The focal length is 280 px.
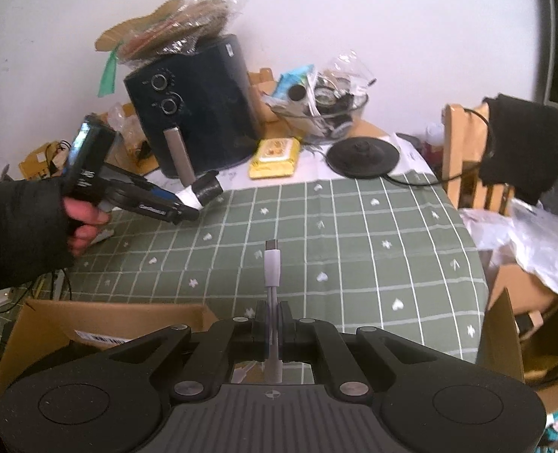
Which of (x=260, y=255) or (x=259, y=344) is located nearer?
(x=259, y=344)

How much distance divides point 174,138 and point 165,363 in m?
0.509

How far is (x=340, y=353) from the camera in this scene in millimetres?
71

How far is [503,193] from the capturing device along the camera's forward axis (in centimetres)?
46.8

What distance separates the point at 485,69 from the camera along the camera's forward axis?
0.621 metres

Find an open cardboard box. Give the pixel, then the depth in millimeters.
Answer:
[100,321], 216 millimeters

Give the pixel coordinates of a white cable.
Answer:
(272, 269)

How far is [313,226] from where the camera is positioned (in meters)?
0.448

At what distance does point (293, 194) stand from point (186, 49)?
33.8cm

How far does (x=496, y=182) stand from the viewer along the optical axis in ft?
1.452

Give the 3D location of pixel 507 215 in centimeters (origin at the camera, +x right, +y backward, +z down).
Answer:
(51.5, -48.1, -3.3)

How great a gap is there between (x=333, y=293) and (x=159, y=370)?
1.042ft

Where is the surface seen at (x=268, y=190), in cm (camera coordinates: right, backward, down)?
(-2.0, -54.1, -6.9)

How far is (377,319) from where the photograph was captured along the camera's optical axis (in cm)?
31.8

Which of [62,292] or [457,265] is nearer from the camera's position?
[457,265]

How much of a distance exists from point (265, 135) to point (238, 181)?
0.203 m

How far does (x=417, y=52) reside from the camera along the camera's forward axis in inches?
25.75

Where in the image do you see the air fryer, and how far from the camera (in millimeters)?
(197, 104), 504 millimeters

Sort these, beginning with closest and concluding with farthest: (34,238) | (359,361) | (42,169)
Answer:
(359,361) → (34,238) → (42,169)

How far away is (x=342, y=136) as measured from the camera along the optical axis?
1.948ft
